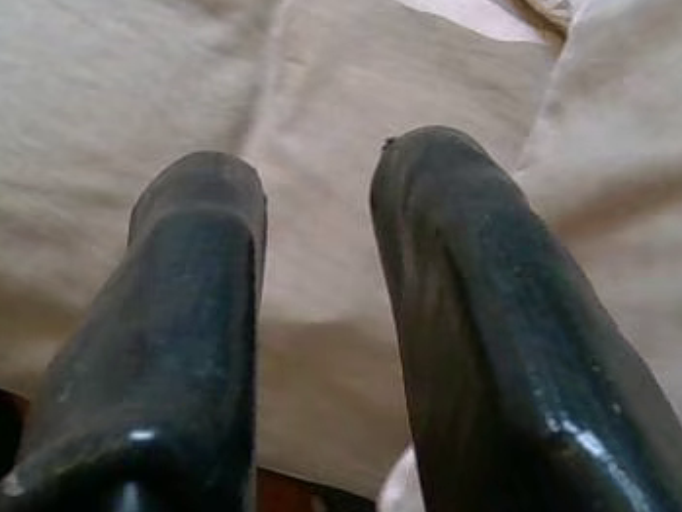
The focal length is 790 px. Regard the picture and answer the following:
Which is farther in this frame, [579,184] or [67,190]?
[67,190]

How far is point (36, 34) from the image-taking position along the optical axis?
10.78 inches

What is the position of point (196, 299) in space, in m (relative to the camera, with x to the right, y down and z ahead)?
(-0.012, 0.003, 0.062)

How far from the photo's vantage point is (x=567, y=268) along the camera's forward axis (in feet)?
0.232

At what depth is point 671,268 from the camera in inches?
6.76

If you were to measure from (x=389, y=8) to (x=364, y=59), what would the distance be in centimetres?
2.1

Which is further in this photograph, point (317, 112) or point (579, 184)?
point (317, 112)

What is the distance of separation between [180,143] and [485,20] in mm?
114

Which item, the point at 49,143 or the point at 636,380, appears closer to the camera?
the point at 636,380

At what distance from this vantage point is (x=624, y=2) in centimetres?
19.4

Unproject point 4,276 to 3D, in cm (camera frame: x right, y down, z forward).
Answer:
(-12.4, 0.7, 28.4)

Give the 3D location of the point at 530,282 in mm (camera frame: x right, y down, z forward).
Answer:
(16, 2, 67)

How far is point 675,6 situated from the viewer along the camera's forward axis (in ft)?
0.590

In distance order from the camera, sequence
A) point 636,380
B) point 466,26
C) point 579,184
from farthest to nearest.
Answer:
point 466,26 > point 579,184 > point 636,380

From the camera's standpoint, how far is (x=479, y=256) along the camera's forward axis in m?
0.070

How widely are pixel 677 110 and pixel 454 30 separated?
11.5 centimetres

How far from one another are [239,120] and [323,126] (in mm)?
30

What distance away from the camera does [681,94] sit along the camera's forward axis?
0.576 ft

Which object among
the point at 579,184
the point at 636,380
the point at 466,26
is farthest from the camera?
the point at 466,26

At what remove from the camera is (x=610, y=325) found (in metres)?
0.069

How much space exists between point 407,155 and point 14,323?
23.6cm

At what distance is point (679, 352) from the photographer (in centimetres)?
16.9

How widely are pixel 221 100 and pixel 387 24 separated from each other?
6.5cm
